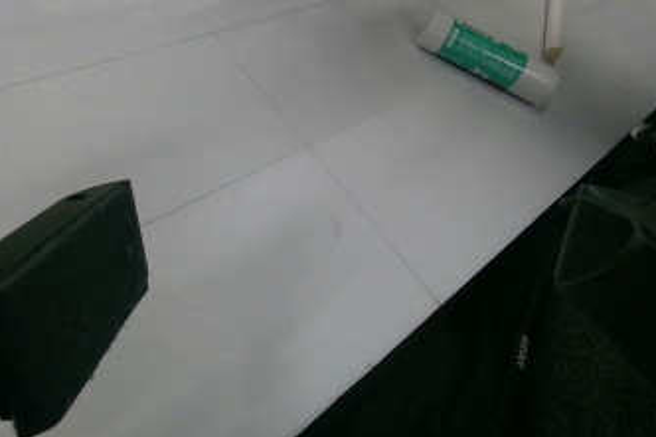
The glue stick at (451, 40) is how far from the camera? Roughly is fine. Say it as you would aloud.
Twenty-eight centimetres.
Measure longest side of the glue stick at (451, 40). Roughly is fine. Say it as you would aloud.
Ten centimetres.
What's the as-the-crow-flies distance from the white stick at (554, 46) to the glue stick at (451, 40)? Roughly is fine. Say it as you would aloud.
Eleven centimetres.
